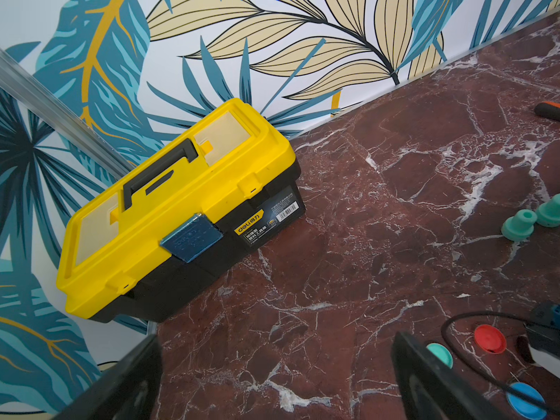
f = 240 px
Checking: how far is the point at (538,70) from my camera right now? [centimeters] Approx. 42.4 cm.
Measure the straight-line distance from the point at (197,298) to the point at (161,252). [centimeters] Approx. 15.4 cm.
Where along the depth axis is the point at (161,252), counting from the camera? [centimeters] Approx. 30.7 cm.
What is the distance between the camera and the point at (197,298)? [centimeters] Approx. 42.6 cm.
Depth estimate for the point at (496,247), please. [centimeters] Approx. 30.7 cm.
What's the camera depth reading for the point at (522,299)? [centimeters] Approx. 27.2 cm.
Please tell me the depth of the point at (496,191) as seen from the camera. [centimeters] Approx. 34.3 cm.
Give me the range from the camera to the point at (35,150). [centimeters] Approx. 40.3 cm.
